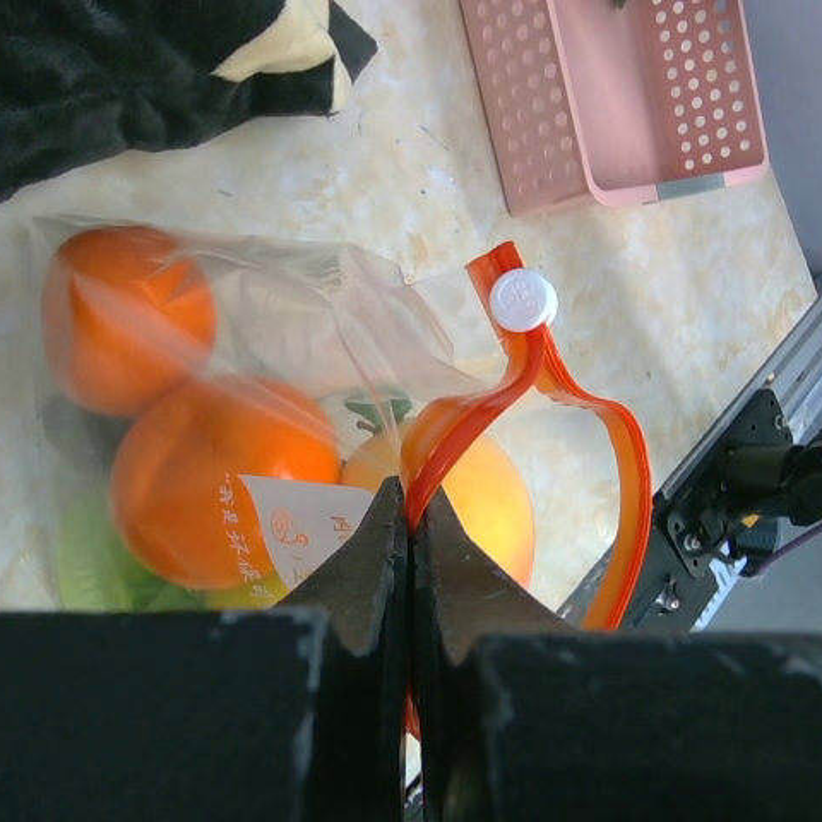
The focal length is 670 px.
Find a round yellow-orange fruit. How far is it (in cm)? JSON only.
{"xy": [125, 300], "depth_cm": 25.7}
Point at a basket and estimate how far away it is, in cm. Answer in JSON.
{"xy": [625, 107], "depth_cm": 54.5}
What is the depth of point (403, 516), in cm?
12.2
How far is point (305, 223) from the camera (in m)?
0.394
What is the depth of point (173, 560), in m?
0.249
